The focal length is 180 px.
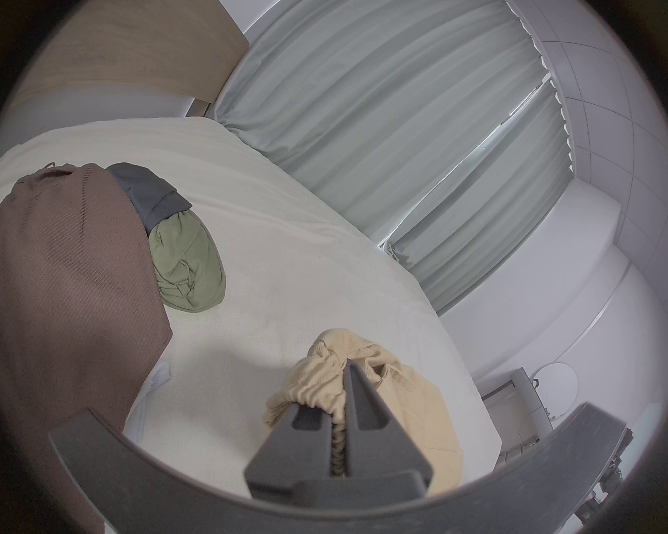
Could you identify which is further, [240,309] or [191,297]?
[240,309]

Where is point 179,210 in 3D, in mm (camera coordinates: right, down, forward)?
(-220, -81, 201)

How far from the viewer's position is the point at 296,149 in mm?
912

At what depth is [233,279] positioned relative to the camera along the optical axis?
0.248 metres

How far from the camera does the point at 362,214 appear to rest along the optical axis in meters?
1.211

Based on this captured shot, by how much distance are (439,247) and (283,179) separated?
54.85 inches

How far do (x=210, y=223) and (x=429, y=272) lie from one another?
1751mm

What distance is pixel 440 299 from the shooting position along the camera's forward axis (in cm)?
179.8

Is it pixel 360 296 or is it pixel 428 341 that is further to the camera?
pixel 428 341

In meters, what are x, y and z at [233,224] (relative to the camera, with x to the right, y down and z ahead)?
(-0.200, -0.086, 0.328)

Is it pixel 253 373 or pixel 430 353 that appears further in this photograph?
pixel 430 353

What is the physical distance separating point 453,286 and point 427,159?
1.339 meters

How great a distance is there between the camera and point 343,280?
0.505 meters

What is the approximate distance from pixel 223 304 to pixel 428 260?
5.503 ft

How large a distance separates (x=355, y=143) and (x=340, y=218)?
0.459m

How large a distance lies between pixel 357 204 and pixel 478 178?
3.116 feet

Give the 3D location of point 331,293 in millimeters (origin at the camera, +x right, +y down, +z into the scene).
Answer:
(-5, 60, 414)

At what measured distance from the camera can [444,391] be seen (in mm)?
452

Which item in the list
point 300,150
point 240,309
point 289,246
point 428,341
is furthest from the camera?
point 300,150

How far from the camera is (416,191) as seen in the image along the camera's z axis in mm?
1120

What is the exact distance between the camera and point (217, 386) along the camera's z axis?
0.466ft

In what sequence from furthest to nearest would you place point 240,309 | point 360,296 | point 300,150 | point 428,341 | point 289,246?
point 300,150
point 428,341
point 360,296
point 289,246
point 240,309

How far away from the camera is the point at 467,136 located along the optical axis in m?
0.879
